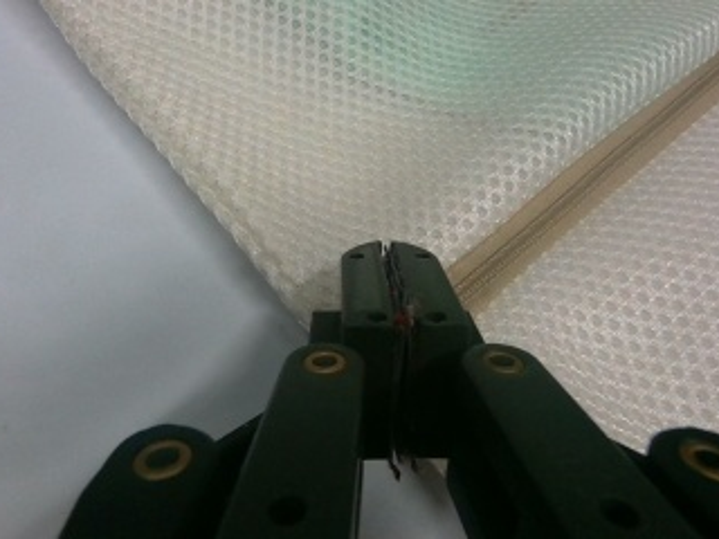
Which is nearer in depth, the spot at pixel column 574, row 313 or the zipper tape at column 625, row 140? spot at pixel column 574, row 313
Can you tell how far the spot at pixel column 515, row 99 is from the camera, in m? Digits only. 0.145
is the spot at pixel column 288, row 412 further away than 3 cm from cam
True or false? true
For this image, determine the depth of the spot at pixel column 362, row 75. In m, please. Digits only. 0.146
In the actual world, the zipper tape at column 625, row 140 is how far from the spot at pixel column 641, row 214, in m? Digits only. 0.025
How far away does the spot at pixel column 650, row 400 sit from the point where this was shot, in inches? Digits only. 4.0
